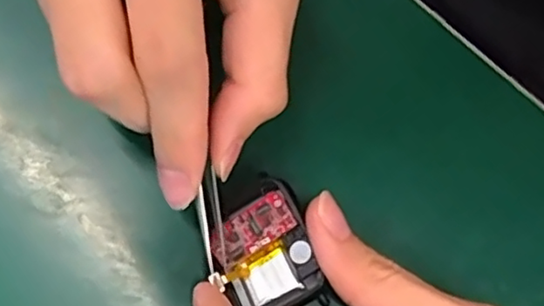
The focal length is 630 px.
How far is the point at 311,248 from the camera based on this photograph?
195mm

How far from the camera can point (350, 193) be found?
0.232 meters

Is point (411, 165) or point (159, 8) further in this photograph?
point (411, 165)

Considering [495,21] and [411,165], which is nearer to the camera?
[411,165]

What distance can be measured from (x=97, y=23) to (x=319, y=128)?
99 millimetres

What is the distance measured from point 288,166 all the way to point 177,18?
0.081 m

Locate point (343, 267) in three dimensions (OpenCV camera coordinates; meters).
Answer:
(0.021, 0.034, 0.190)

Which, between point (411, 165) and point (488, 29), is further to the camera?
point (488, 29)

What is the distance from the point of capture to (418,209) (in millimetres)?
233

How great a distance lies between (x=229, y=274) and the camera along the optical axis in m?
0.206

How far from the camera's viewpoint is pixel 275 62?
0.655 ft

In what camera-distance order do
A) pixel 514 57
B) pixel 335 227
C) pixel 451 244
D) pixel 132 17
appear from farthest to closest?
pixel 514 57 → pixel 451 244 → pixel 335 227 → pixel 132 17

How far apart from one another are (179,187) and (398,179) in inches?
3.35

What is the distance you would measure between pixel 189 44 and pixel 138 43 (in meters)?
0.014

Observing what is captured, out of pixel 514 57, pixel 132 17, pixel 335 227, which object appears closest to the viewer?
pixel 132 17

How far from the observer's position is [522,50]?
417 mm

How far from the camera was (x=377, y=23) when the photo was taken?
24.7 cm

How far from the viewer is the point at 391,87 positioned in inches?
9.65

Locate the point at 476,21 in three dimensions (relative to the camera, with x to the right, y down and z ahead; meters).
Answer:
(0.135, -0.087, 0.429)

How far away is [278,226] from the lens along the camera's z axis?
209 millimetres

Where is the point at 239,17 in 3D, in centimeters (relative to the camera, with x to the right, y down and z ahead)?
(-1.0, -4.2, 19.5)
